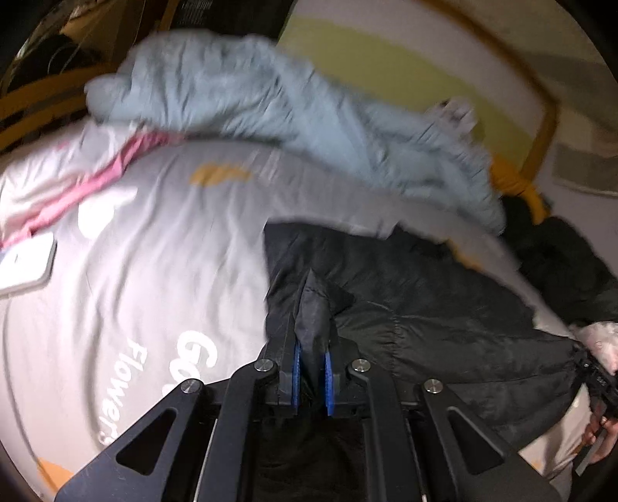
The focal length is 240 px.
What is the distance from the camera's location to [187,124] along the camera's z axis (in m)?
0.446

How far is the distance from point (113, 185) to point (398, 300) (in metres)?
0.492

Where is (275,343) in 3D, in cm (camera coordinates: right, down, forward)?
(-1.2, 3.5, 9.1)

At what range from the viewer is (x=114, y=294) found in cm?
17.8

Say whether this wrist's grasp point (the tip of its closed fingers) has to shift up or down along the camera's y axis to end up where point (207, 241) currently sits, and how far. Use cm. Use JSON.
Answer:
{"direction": "up", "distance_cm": 5.5}

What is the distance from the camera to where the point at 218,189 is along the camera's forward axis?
15.14 inches

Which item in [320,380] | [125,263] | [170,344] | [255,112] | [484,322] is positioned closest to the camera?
[320,380]

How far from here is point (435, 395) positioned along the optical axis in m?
0.058

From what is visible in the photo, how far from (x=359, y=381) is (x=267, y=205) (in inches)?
14.10

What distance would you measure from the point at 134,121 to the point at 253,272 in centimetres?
46.6

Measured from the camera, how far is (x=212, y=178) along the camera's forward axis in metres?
0.408

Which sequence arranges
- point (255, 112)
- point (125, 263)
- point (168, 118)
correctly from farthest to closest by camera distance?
1. point (255, 112)
2. point (168, 118)
3. point (125, 263)

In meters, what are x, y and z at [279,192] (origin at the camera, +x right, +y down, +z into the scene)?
(-0.053, -0.125, 0.442)

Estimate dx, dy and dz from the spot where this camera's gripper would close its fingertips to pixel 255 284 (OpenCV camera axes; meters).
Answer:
(-0.056, -0.006, 0.127)

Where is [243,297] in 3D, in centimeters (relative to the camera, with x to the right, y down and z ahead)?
(-6.6, 4.2, 23.9)

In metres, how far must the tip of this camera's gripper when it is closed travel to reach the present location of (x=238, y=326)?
0.108

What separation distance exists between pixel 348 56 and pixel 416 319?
980mm

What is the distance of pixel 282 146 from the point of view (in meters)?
0.642

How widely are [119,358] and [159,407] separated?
0.489 ft

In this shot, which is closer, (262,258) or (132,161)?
(262,258)

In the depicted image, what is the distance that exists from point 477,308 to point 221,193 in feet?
1.503

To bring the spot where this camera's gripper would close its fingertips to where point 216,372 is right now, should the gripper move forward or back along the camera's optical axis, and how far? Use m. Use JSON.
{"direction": "forward", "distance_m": 0.040}

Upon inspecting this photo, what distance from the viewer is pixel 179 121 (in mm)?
430

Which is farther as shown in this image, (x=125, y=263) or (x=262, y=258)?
(x=262, y=258)

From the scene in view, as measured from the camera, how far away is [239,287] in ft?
0.810

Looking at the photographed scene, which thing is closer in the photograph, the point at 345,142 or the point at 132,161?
the point at 132,161

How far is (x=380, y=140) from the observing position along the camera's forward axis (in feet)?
1.816
